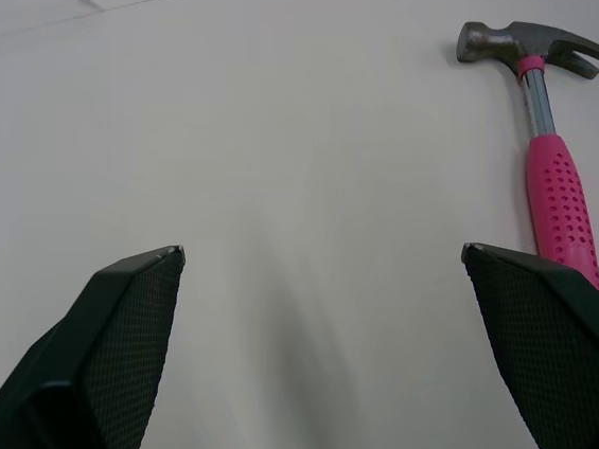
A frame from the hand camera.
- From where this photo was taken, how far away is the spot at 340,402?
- 0.148 m
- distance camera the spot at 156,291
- 0.083 m
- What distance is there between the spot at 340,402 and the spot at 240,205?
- 0.092 m
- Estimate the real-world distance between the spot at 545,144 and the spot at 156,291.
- 0.181 m
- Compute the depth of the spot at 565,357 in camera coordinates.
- 0.065 m
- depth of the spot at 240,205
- 0.189 m
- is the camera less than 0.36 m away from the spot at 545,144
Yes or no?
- yes
